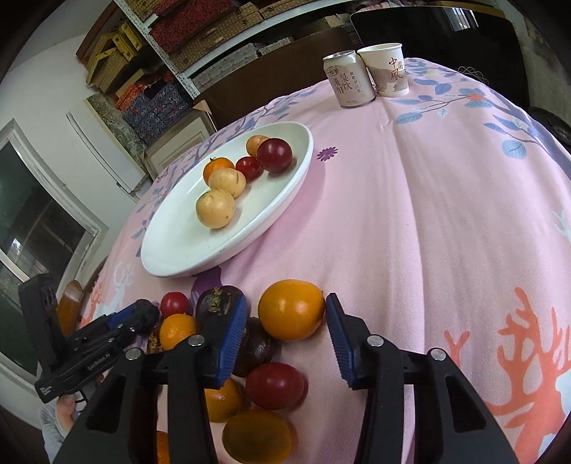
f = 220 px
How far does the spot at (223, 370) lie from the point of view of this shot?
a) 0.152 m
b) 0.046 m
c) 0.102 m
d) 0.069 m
d)
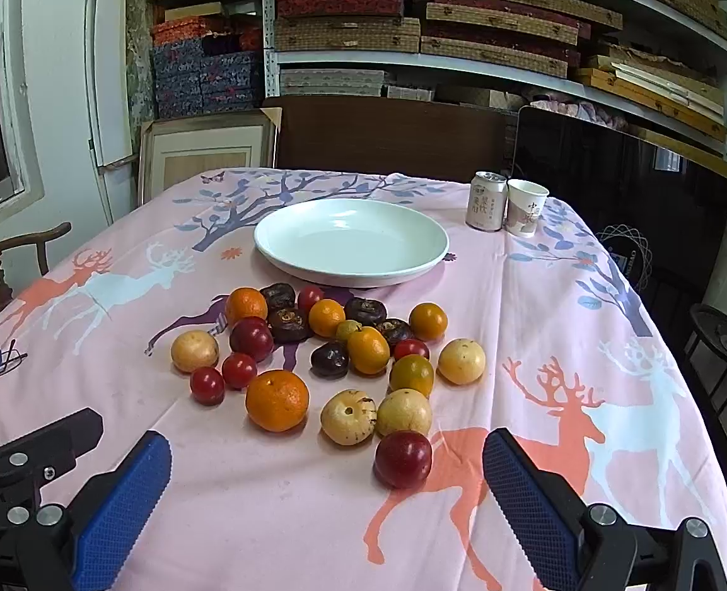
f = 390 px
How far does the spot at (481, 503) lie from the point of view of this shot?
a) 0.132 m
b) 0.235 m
b)
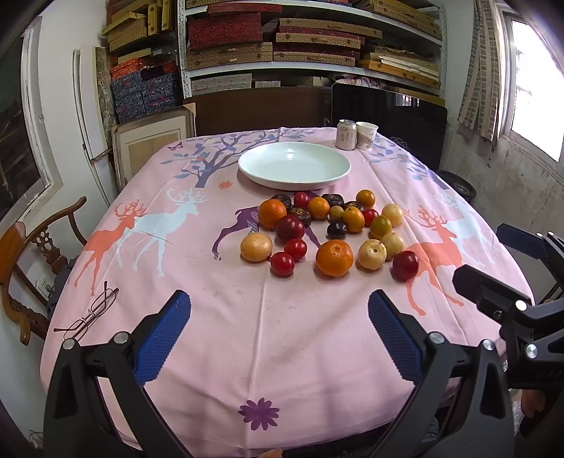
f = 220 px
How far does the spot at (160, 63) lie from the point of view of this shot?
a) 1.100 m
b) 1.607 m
a)
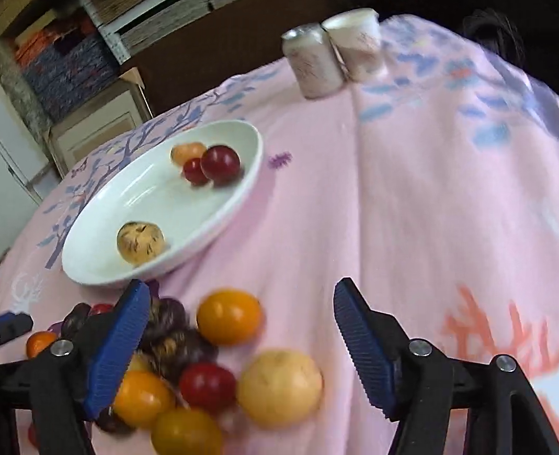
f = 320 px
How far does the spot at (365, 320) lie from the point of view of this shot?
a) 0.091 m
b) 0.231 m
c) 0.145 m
a)
